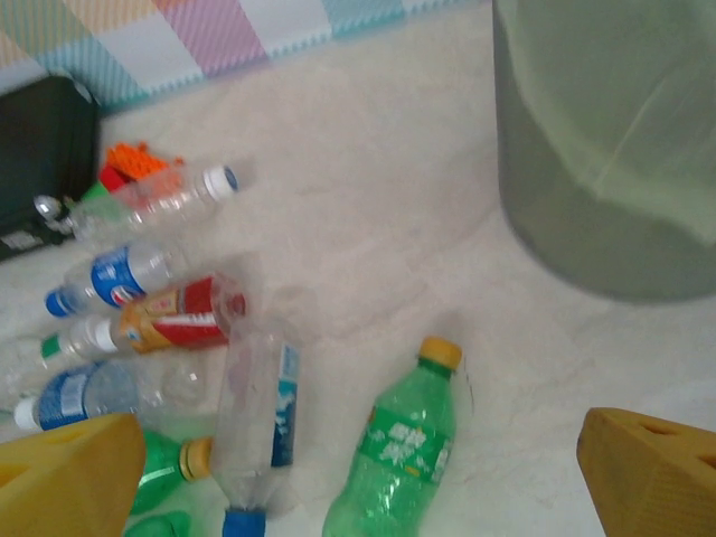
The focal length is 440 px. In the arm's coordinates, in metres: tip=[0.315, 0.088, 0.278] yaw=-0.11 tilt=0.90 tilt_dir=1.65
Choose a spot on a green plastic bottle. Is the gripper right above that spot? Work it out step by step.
Green plastic bottle: at (401, 458)
Spot straight below the gripper: (436, 455)
Gap right in the image ≈ -0.021 m
Gap up in the image ≈ -0.002 m
Image right, in the arm's axes = (cos(yaw), sin(yaw)) = (cos(-0.11), sin(-0.11)) = (0.994, -0.110)
Image up, in the arm's axes = (-sin(yaw), cos(yaw)) = (0.110, 0.994)
Move = gap right * image right + gap up * image up = -0.021 * (0.994, -0.110) + (-0.002) * (0.110, 0.994) = (-0.021, 0.000) m
Target = tip + move = (0.315, 0.088) + (-0.021, 0.000) = (0.294, 0.088) m
Distance to move = sqrt((-0.021)^2 + 0.000^2) = 0.021 m
Lined up (within 0.02 m)? 0.021 >= 0.02, so no
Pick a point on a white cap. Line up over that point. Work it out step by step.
White cap: at (219, 179)
Spot straight below the gripper: (436, 455)
Gap right in the image ≈ -0.184 m
Gap up in the image ≈ 0.244 m
Image right, in the arm's axes = (cos(yaw), sin(yaw)) = (cos(-0.11), sin(-0.11)) = (0.994, -0.110)
Image up, in the arm's axes = (-sin(yaw), cos(yaw)) = (0.110, 0.994)
Move = gap right * image right + gap up * image up = -0.184 * (0.994, -0.110) + 0.244 * (0.110, 0.994) = (-0.156, 0.263) m
Target = tip + move = (0.315, 0.088) + (-0.156, 0.263) = (0.159, 0.351) m
Distance to move = sqrt((-0.156)^2 + 0.263^2) = 0.306 m
Lined up already (within 0.02 m)? 0.306 >= 0.02, so no
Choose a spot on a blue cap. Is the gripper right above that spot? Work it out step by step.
Blue cap: at (242, 519)
Spot straight below the gripper: (436, 455)
Gap right in the image ≈ -0.138 m
Gap up in the image ≈ -0.040 m
Image right, in the arm's axes = (cos(yaw), sin(yaw)) = (cos(-0.11), sin(-0.11)) = (0.994, -0.110)
Image up, in the arm's axes = (-sin(yaw), cos(yaw)) = (0.110, 0.994)
Move = gap right * image right + gap up * image up = -0.138 * (0.994, -0.110) + (-0.040) * (0.110, 0.994) = (-0.142, -0.025) m
Target = tip + move = (0.315, 0.088) + (-0.142, -0.025) = (0.173, 0.063) m
Distance to move = sqrt((-0.142)^2 + (-0.025)^2) = 0.144 m
Lined up (within 0.02 m)? 0.144 >= 0.02, so no
